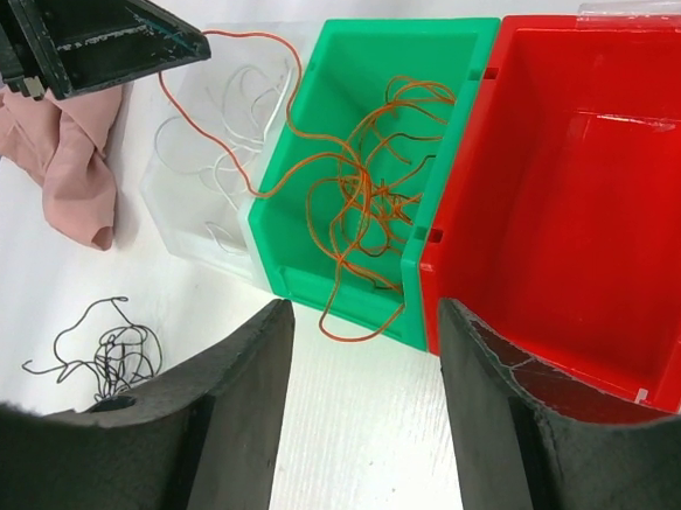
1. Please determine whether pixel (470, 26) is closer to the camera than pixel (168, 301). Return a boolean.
true
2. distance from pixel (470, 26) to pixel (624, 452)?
My estimate is 0.268 meters.
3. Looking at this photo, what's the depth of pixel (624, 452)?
It's about 0.044 meters away.
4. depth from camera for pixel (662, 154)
I'd estimate 0.269 meters.
